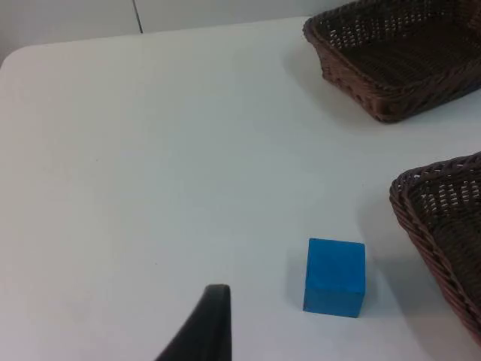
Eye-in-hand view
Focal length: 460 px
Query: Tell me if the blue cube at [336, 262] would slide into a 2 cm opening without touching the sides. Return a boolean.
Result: false
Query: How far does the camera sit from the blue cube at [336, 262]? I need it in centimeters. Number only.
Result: 39.6
